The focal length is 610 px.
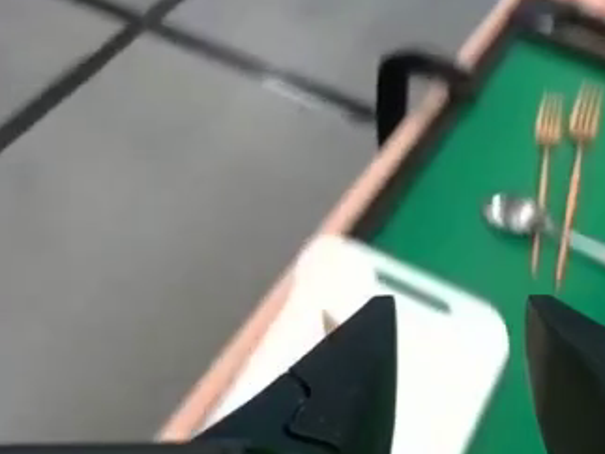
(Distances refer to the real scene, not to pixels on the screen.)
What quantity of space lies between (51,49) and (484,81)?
5.854 ft

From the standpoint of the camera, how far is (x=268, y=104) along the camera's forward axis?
1.800m

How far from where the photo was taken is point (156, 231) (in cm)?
157.2

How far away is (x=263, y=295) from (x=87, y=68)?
1.001 m

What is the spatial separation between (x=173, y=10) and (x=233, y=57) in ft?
1.087

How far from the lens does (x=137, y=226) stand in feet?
5.216

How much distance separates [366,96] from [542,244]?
4.507 ft

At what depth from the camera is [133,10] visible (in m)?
2.116

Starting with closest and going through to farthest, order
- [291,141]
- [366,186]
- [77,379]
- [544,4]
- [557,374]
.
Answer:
1. [557,374]
2. [366,186]
3. [544,4]
4. [77,379]
5. [291,141]

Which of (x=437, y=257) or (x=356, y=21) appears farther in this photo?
(x=356, y=21)

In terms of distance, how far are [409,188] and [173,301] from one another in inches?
40.73

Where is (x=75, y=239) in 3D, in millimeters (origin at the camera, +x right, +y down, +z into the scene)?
(-539, 29, 1587)

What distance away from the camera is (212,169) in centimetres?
167.4

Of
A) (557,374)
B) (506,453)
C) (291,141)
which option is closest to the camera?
(557,374)

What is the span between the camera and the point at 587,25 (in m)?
0.600

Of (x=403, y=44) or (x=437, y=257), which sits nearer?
(x=437, y=257)

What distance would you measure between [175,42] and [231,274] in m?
0.897

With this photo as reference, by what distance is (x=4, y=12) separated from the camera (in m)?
2.167

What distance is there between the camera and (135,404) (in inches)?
52.15

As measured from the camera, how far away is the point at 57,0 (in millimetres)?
2182

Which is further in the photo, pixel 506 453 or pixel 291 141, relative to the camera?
pixel 291 141

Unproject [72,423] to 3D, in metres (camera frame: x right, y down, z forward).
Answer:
(-0.454, 0.394, 1.318)

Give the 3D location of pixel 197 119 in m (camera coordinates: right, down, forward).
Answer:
(-0.287, -0.306, 1.789)
